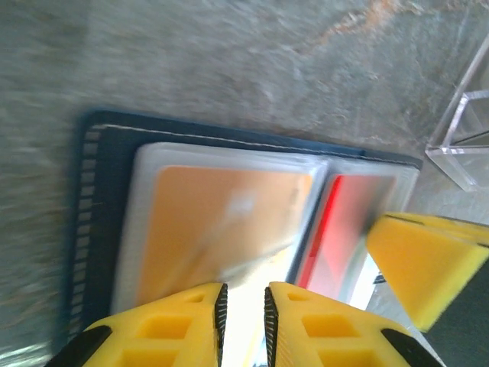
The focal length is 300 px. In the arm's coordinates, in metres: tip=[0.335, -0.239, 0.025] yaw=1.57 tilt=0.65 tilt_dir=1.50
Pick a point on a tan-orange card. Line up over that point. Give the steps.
Tan-orange card: at (221, 222)
Where the gripper would land: (228, 279)
Gap right in the picture ≈ -0.001 m
Gap up in the picture ≈ 0.023 m
Picture right, in the arm's axes = (cos(yaw), sin(yaw)) = (cos(1.57), sin(1.57)) = (0.001, 1.000)
Picture up, in the arm's axes = (-sin(yaw), cos(yaw)) = (-1.000, 0.001)
Move = gap right * picture right + gap up * picture up = -0.001 * (0.001, 1.000) + 0.023 * (-1.000, 0.001) = (-0.023, -0.001) m
New position = tip + move = (0.335, -0.239) + (-0.023, -0.001) = (0.312, -0.240) m
Length of the move = sqrt((-0.023)^2 + (-0.001)^2) = 0.023 m
Already lined up (within 0.02 m)? 0.023 >= 0.02, so no
